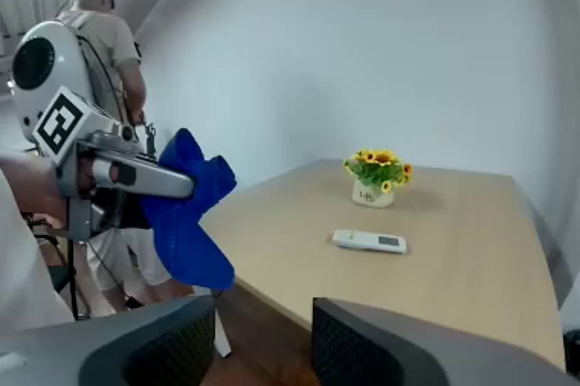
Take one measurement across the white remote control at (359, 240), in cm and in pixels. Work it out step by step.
Actual size ≈ 15.9 cm
Opposite edges: (331, 237), (406, 245)
Apparent size = √((406 - 331)² + (245 - 237)²) = 75 px
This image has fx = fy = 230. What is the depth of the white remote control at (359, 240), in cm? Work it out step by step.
Depth = focal length × actual size / apparent size = 230 × 15.9 / 75 = 48.8 cm
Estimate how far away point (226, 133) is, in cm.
194.7
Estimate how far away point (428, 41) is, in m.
0.780
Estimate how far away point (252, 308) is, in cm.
118.2
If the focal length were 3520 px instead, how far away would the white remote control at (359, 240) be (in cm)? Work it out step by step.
Depth = focal length × actual size / apparent size = 3520 × 15.9 / 75 = 746.2 cm
